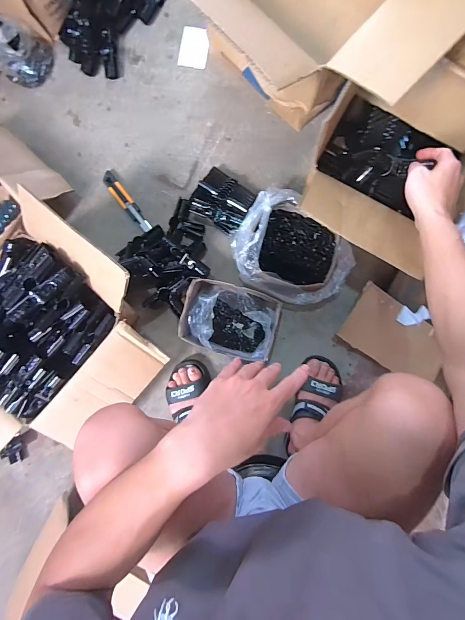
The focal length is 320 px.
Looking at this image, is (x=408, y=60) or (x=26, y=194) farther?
(x=26, y=194)

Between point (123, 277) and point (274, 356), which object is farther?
point (274, 356)

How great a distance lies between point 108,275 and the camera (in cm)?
58.9

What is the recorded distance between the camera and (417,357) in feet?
2.448

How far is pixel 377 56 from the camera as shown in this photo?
20.27 inches

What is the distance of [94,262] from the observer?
0.589 m

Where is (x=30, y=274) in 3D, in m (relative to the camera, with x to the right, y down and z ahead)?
(-0.388, -0.069, 0.614)

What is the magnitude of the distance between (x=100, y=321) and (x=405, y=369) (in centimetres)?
70.1

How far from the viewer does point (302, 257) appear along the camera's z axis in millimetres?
755

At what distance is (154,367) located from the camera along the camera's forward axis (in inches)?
27.95

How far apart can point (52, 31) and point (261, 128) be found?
0.564m

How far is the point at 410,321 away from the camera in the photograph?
2.399 ft

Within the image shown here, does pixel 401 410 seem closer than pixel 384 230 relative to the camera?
Yes

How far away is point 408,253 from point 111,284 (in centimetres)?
54.8

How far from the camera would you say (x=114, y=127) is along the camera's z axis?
2.659ft

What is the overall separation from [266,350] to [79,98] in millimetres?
788

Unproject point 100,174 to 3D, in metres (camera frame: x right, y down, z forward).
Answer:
(-0.336, -0.346, 0.813)

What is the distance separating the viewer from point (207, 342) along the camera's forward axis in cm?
67.1

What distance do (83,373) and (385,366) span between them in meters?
0.679

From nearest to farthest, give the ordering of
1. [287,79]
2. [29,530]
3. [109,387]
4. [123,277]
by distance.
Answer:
[287,79]
[123,277]
[109,387]
[29,530]

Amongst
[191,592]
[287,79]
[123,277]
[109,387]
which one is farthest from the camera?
[109,387]

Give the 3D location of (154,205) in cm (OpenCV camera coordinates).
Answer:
(-19.5, -26.2, 79.9)

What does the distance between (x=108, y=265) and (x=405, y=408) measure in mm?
507
